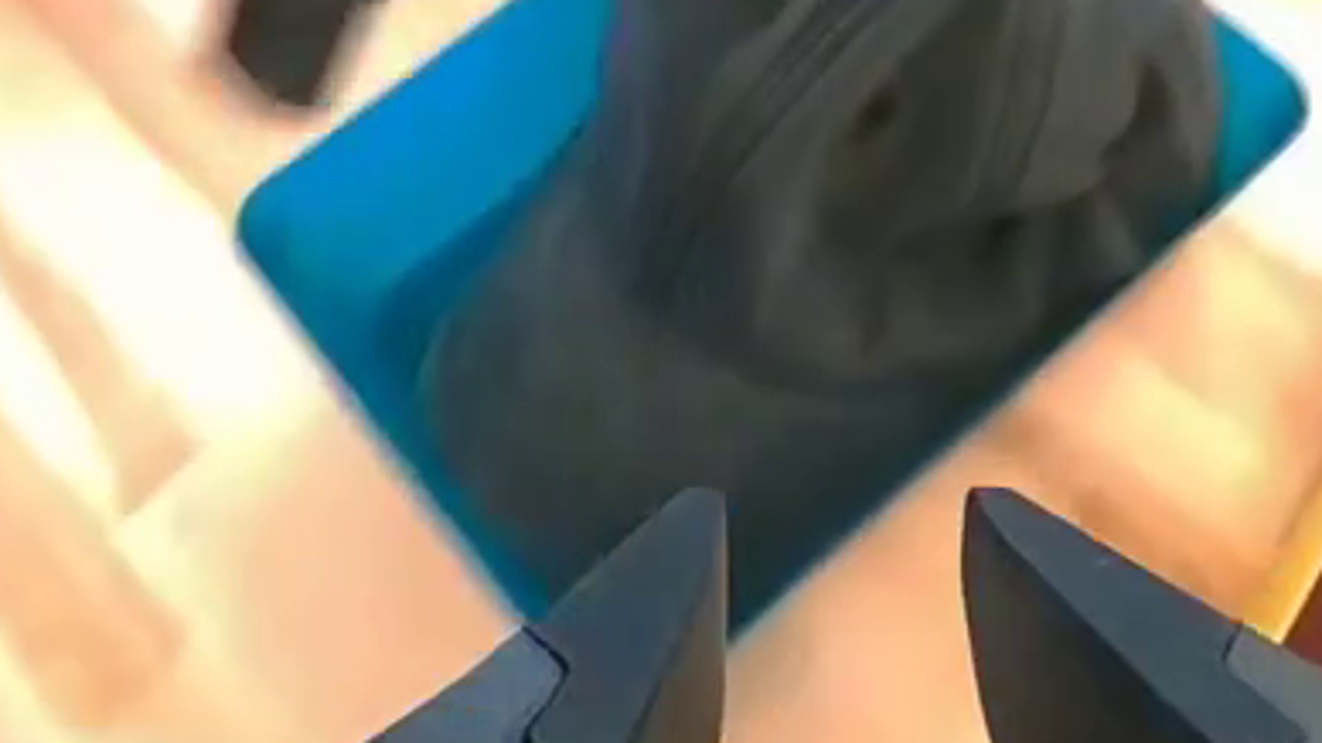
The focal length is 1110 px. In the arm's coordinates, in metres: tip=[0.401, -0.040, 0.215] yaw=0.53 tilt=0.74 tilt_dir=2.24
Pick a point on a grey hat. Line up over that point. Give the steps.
Grey hat: at (884, 165)
Where the gripper would land: (900, 721)
Error right in the picture ≈ 0.002 m
Error up in the picture ≈ 0.117 m
Picture right, in the arm's axes = (cos(yaw), sin(yaw)) = (cos(0.53), sin(0.53)) = (0.863, 0.506)
Picture up, in the arm's axes = (-sin(yaw), cos(yaw)) = (-0.506, 0.863)
Move = error right · picture right + error up · picture up = 0.002 · (0.863, 0.506) + 0.117 · (-0.506, 0.863) = (-0.057, 0.102) m
New position = tip + move = (0.401, -0.040) + (-0.057, 0.102) = (0.344, 0.062) m
Length of the move = √((-0.057)² + 0.102²) = 0.117 m
Lined up to begin with (within 0.02 m)? 0.117 ≥ 0.02, so no
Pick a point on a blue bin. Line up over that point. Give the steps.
Blue bin: at (369, 226)
Where the gripper would land: (900, 721)
Error right in the picture ≈ -0.166 m
Error up in the picture ≈ 0.152 m
Picture right, in the arm's axes = (cos(yaw), sin(yaw)) = (cos(0.53), sin(0.53)) = (0.863, 0.506)
Picture up, in the arm's axes = (-sin(yaw), cos(yaw)) = (-0.506, 0.863)
Move = error right · picture right + error up · picture up = -0.166 · (0.863, 0.506) + 0.152 · (-0.506, 0.863) = (-0.220, 0.047) m
New position = tip + move = (0.401, -0.040) + (-0.220, 0.047) = (0.181, 0.007) m
Length of the move = √((-0.220)² + 0.047²) = 0.225 m
Lined up to begin with (within 0.02 m)? 0.225 ≥ 0.02, so no
